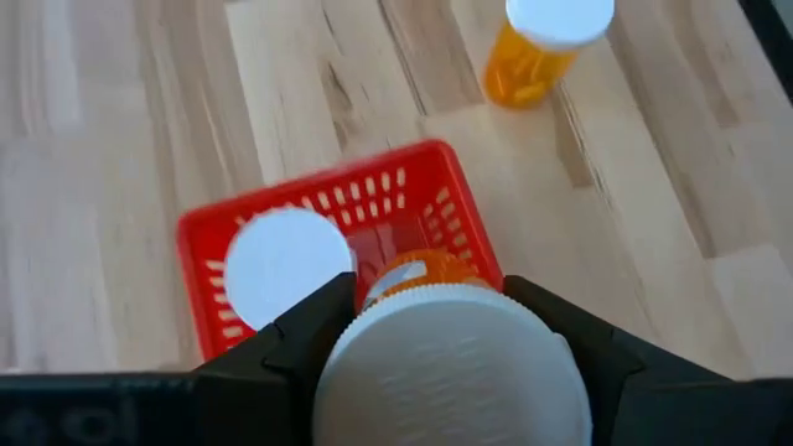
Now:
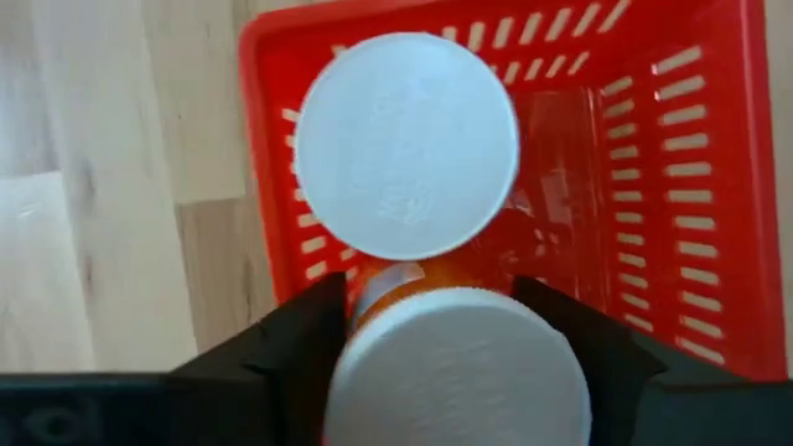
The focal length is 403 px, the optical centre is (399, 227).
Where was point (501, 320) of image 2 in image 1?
moved
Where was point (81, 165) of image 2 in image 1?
[38, 359]
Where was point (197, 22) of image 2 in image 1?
[140, 238]
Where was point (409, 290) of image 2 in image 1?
moved
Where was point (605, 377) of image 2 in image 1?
on the gripper
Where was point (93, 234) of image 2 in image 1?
hidden
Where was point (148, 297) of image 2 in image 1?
out of view
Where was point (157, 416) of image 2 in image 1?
on the gripper
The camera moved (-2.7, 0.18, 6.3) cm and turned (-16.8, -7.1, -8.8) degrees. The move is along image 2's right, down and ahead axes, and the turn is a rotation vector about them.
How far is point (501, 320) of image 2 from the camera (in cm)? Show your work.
Match in image 1: it moved, so can't triangulate
Depth by eye ≈ 6.5 cm
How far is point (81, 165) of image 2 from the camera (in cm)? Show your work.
Match in image 1: (38, 359)
Lens distortion: small
Corrected for the turn = (38, 359) rotated by (16.8, 7.1, 8.8) degrees = (123, 185)
Disparity in x = 123 - 81 = 42 px
Pixels from centre = 123 - 399 = -276 px
Depth = (focal length * move right - pixels from centre * move ahead) / disparity = (403 * (-2.7) - (-276) * 6.3) / 42 = (-1088.1 - (-1738.8)) / 42 = 650.7 / 42 = 15.5 cm
